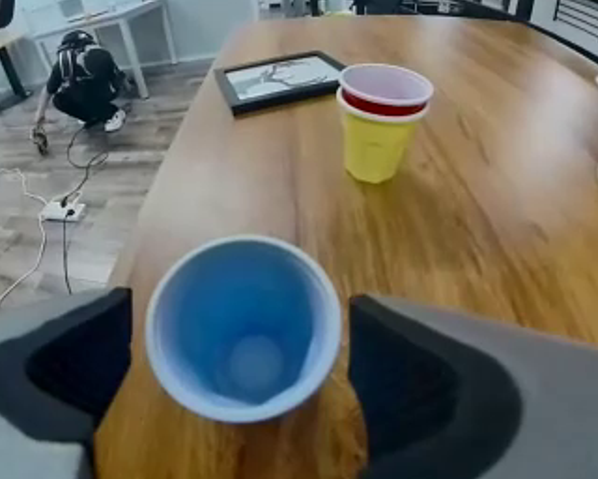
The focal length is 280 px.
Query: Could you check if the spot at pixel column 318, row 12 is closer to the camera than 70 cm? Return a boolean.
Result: false
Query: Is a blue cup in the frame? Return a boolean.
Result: true
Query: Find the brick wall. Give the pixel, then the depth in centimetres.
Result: The camera can't see the brick wall from here.
